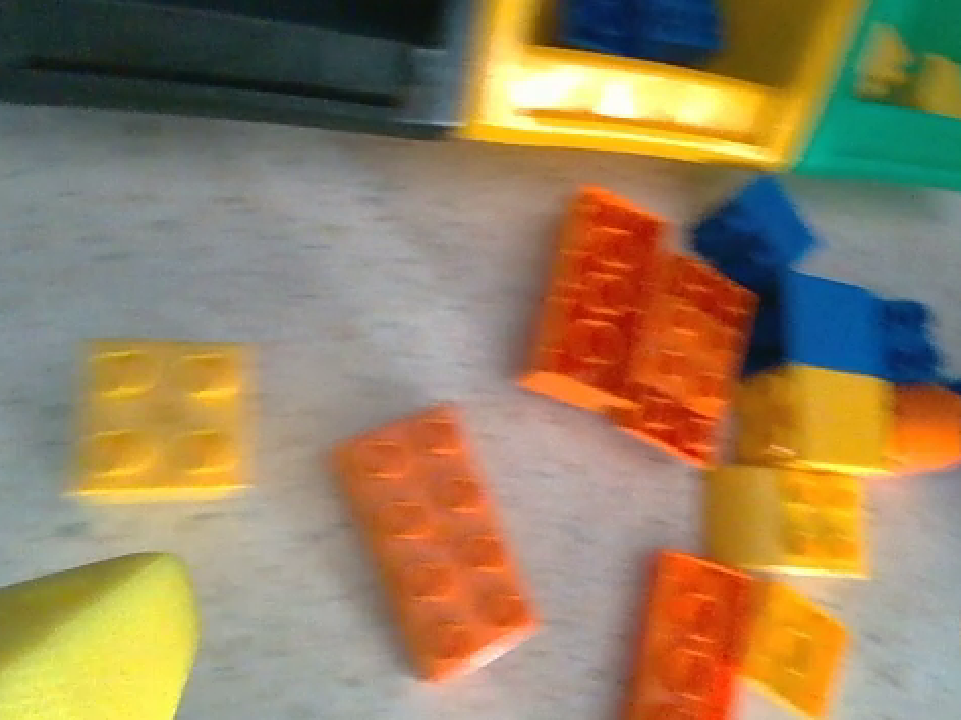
- If you rotated the image a full 360 degrees, which side of the orange lego near (x=420, y=503) would the orange brick near (x=589, y=334) be on, left or right?
(a) left (b) right
- (b) right
- If something struck the blue brick near (x=679, y=23) on its left as seen in the photo, would the blue brick near (x=679, y=23) move toward the edge or the middle of the frame?
(a) the edge (b) the middle
- (a) the edge
- Which direction, right or left, in the image should the orange brick near (x=589, y=334) be carried to place it onto the orange lego near (x=420, y=503)?
(a) right (b) left
- (b) left
